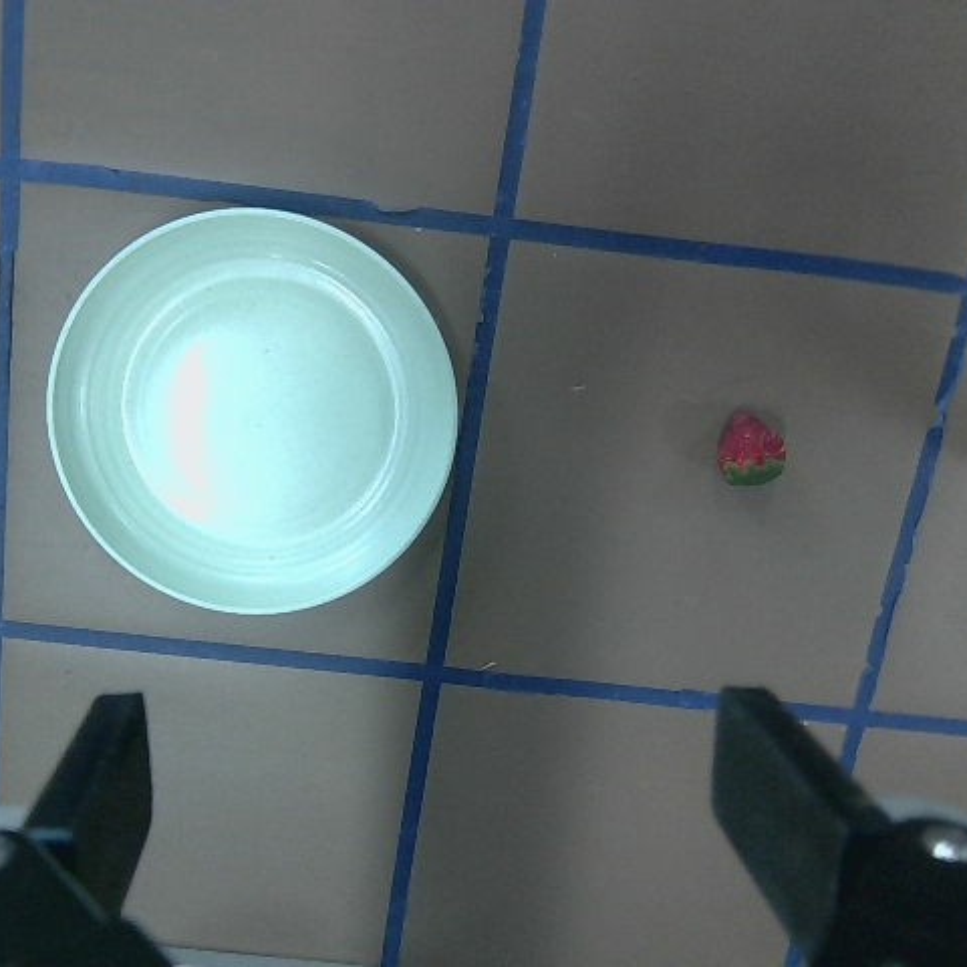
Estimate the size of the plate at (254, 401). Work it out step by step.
Real size: about 19.7 cm
Edge pixels: (106, 265), (398, 557)
Size in the image = sqrt((398 - 106)^2 + (557 - 265)^2) = 413 px
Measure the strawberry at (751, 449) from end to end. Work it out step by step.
Real size: about 3.5 cm
Edge pixels: (751, 413), (751, 484)
Size in the image = 484 - 413 = 71 px
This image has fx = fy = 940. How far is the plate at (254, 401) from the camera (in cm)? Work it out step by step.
Distance = focal length * real size / size in the image = 940 * 19.7 / 413 = 44.8 cm
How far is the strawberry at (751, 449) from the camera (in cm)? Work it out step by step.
Distance = focal length * real size / size in the image = 940 * 3.5 / 71 = 46.3 cm
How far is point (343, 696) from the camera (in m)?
0.514
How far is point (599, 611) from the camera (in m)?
0.505
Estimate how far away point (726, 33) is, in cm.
43.5
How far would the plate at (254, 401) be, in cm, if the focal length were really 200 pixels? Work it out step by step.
Distance = focal length * real size / size in the image = 200 * 19.7 / 413 = 9.5 cm
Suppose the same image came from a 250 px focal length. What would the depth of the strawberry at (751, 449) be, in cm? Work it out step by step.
Distance = focal length * real size / size in the image = 250 * 3.5 / 71 = 12.3 cm
